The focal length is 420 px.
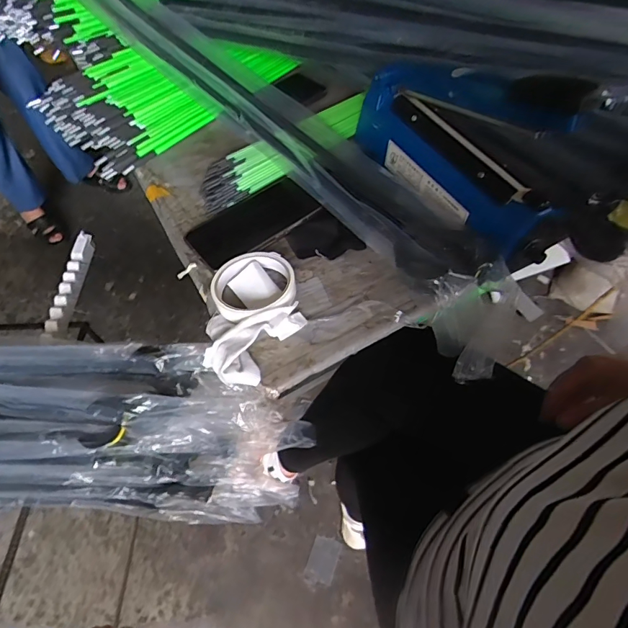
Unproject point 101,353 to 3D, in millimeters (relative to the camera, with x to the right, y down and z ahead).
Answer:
(-333, 62, 662)

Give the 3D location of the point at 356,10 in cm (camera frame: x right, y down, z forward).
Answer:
(5.8, -41.9, 58.1)

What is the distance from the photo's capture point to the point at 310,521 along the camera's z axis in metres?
1.033

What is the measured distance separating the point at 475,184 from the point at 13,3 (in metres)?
0.889

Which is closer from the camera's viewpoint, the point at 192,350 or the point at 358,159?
the point at 358,159

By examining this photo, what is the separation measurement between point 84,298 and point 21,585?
2.556ft

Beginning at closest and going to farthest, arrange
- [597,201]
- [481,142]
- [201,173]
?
[597,201]
[481,142]
[201,173]

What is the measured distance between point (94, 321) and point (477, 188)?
1.289 meters

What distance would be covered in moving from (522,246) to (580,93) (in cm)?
14.1

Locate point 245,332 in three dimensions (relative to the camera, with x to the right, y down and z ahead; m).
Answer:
(-0.067, 0.018, 0.414)

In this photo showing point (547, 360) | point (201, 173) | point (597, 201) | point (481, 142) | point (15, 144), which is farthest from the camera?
point (15, 144)

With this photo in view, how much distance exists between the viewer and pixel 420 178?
0.497 m

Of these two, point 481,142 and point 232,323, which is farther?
point 481,142

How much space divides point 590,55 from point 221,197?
0.432 metres

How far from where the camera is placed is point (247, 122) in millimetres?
557

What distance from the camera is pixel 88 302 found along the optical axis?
1359 millimetres

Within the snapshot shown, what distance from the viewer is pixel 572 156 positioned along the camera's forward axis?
17.78 inches

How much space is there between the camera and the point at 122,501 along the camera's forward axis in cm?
58.2

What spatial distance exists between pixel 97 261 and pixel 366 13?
118.5 cm

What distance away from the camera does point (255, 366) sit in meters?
0.406

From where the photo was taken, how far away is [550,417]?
0.416 meters

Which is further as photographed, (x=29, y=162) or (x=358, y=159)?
(x=29, y=162)

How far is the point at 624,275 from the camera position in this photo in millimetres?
442
